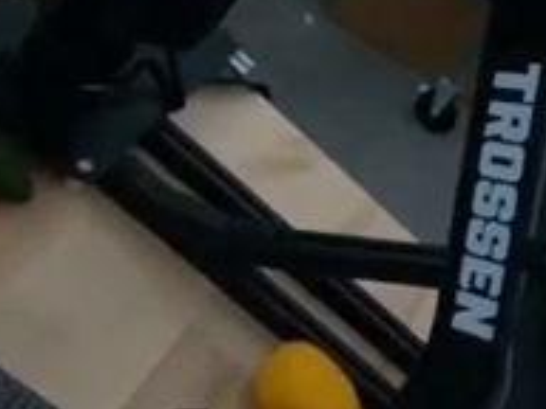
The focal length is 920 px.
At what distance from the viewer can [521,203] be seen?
11.58 inches

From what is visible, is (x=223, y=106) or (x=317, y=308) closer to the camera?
(x=317, y=308)

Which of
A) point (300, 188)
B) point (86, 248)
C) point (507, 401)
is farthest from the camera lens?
point (300, 188)

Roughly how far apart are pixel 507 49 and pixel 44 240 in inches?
14.53

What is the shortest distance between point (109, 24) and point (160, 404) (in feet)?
0.727

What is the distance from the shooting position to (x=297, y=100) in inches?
86.30

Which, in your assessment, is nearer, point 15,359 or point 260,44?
point 15,359

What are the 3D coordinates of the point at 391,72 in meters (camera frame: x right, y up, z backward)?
(0.318, 0.348, -2.471)

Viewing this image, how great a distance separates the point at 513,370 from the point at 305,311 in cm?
36.0

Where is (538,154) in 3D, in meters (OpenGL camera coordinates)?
(0.086, 0.017, -0.292)

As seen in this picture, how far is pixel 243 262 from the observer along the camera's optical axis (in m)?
0.636

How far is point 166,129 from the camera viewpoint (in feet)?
2.221

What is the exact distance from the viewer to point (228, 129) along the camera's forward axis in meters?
0.735

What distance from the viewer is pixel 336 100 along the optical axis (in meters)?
2.276

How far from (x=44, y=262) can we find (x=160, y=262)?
3.01 inches

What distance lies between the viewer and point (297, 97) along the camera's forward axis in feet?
7.215

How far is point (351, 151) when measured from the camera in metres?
2.198

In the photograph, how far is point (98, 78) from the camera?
2.005 ft

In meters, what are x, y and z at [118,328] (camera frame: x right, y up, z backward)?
(-0.091, -0.076, -0.586)

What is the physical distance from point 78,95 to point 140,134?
5.0cm

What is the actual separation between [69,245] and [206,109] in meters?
0.180

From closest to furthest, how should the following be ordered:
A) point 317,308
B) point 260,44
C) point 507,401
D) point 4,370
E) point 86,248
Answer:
point 507,401, point 4,370, point 86,248, point 317,308, point 260,44

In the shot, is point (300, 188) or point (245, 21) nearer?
point (300, 188)
